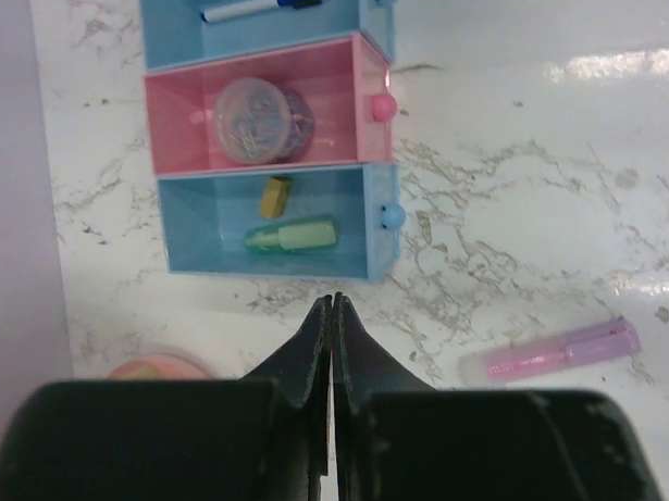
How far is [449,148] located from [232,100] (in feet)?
0.536

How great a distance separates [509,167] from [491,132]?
2.8cm

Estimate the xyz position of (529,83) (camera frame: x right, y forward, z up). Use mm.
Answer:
(131, 286, 113)

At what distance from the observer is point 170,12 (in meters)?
0.325

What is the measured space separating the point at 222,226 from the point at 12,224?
0.227m

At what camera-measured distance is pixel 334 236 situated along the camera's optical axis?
33.5 centimetres

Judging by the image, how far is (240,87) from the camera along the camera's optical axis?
30.8 cm

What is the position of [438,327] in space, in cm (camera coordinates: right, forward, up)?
(8.2, 33.3, -6.1)

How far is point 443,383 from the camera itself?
0.339 m

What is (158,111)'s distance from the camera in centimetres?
32.1

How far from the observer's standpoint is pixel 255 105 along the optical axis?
0.317 metres

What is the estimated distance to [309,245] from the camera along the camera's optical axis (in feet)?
1.128

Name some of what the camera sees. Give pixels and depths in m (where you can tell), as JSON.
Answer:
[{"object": "pen", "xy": [263, 5]}, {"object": "mint green bar", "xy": [293, 236], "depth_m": 0.346}, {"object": "lilac bar", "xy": [565, 350], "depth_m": 0.302}]

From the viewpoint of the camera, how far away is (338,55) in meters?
0.280

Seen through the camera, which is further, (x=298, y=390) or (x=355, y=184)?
(x=355, y=184)

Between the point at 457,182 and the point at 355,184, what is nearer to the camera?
the point at 457,182

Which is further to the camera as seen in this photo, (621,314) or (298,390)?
(621,314)

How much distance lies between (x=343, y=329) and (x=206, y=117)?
317 millimetres
